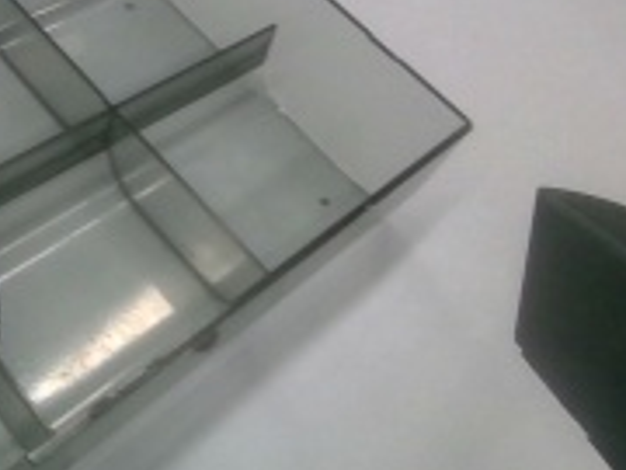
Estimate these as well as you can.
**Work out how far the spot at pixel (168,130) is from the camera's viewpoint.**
211 millimetres.

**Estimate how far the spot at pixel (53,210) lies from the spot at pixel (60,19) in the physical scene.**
71 millimetres.

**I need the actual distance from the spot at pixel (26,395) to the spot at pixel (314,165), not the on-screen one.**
109 millimetres.

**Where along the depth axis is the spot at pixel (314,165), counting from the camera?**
225 millimetres.

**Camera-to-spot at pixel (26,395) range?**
150 millimetres.

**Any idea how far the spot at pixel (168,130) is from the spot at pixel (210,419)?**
82 millimetres.

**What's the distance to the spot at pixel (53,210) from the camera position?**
185 millimetres.

